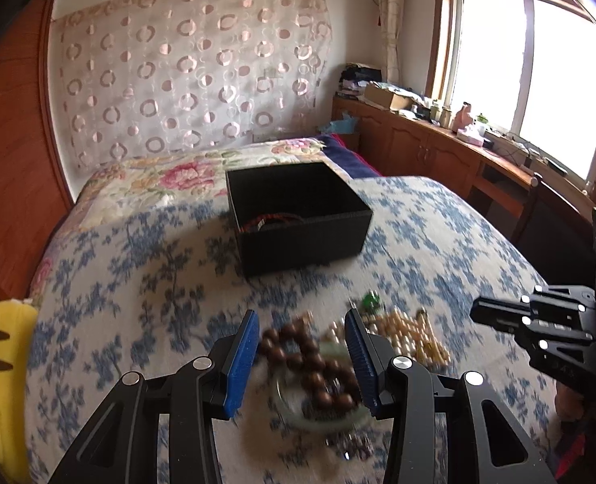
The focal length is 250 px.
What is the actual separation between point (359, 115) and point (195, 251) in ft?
6.446

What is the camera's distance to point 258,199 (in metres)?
0.312

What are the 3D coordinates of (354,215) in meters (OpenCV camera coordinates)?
(0.052, -0.025, 0.223)

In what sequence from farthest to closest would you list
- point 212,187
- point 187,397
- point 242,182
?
point 212,187
point 242,182
point 187,397

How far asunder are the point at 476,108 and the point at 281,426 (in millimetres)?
1862

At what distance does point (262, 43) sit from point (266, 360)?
2.151 m

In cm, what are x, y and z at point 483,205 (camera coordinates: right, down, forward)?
(118.2, -24.7, 125.3)

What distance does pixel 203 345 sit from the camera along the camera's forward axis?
0.175m

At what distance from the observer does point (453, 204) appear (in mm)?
385

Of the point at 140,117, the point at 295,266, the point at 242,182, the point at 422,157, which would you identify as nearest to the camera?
the point at 295,266

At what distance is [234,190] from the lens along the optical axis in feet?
0.965

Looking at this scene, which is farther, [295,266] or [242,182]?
[242,182]

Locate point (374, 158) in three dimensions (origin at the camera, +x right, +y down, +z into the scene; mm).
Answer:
(588, -649, 1783)

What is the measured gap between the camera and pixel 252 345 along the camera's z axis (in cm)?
9.9

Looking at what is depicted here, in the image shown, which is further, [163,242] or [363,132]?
[363,132]

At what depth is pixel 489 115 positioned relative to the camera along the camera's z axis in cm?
120.3

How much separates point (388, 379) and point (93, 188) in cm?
133.5

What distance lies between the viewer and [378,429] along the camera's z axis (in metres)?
0.130

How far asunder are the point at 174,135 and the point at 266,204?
188.3 centimetres

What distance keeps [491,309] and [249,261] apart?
0.679ft

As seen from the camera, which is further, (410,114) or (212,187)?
(410,114)

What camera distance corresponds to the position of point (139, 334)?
0.567 feet

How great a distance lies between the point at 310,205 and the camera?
1.084 feet
